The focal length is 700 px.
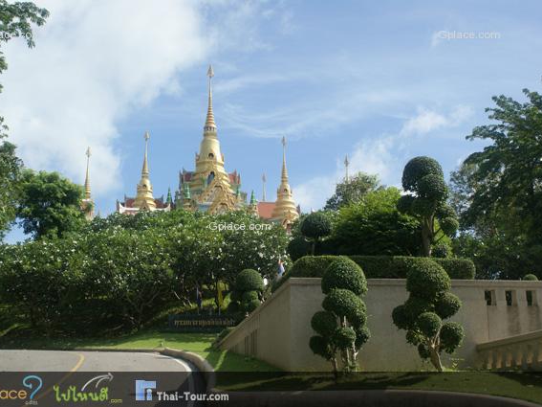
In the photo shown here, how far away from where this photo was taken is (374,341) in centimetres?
1851

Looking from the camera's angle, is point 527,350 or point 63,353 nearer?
point 527,350

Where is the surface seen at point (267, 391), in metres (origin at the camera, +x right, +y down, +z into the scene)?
(-0.08, 3.90, 14.52)

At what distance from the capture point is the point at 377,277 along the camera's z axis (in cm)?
1958

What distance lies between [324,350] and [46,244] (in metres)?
29.7

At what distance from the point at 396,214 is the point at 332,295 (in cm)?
890

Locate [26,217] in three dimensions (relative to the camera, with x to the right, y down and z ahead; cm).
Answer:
(-2007, 118, 5737)

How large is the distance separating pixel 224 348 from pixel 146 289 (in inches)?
567

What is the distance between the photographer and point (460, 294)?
19452mm

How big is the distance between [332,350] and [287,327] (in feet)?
7.55

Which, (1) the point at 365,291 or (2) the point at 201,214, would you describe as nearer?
(1) the point at 365,291

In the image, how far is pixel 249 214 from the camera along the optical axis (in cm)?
5110

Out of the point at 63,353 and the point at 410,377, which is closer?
the point at 410,377

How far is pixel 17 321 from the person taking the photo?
155ft

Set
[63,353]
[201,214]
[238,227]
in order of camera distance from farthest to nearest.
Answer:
1. [201,214]
2. [238,227]
3. [63,353]

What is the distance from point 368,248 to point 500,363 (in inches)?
262

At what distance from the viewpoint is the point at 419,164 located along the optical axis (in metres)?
20.8

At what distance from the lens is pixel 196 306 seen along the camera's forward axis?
43.7 metres

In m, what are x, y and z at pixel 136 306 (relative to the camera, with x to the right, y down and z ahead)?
(-7.78, 5.96, 40.33)

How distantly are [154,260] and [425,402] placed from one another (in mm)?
27199

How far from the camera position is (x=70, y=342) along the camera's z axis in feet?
127

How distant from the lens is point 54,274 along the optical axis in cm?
3942

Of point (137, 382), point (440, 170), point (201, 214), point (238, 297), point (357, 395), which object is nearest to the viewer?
point (357, 395)
